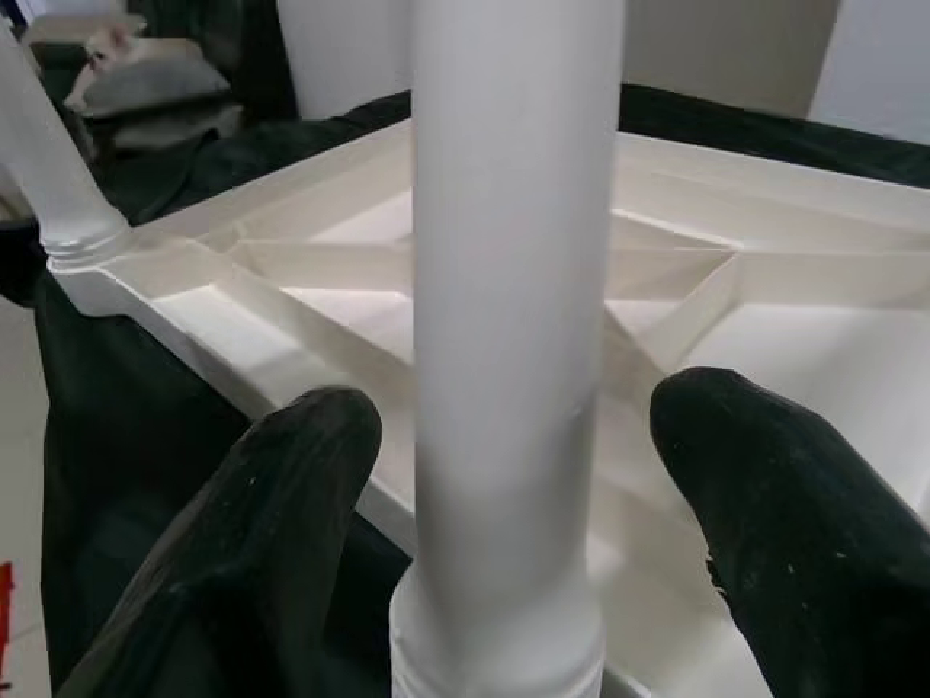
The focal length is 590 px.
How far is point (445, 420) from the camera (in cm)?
8.8
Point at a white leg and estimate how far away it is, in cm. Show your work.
Position in the image: (496, 617)
Edge pixels: (416, 345), (597, 351)
Size in the image = sqrt((597 - 416)^2 + (351 - 345)^2) = 181 px
Physical size ≈ 2.8 cm
Depth = focal length * physical size / size in the image = 590 * 2.8 / 181 = 9.1 cm
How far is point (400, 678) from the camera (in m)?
0.098
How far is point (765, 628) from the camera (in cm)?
6.8
